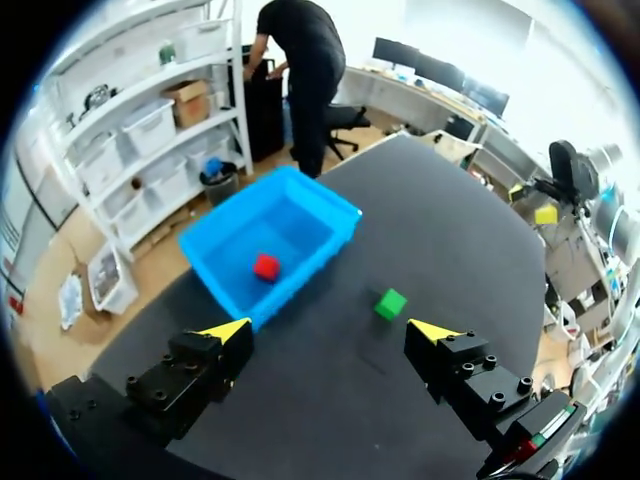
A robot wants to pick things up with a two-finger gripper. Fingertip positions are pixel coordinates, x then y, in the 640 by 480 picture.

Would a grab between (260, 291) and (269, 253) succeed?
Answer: Yes

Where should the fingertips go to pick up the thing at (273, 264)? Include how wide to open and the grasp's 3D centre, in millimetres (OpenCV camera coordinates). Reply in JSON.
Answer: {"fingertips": [[252, 267], [285, 277]], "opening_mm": 54, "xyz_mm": [-91, 42, 308]}

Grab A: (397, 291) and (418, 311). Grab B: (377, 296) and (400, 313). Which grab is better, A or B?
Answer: B

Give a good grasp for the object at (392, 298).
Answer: [[374, 296], [401, 316]]

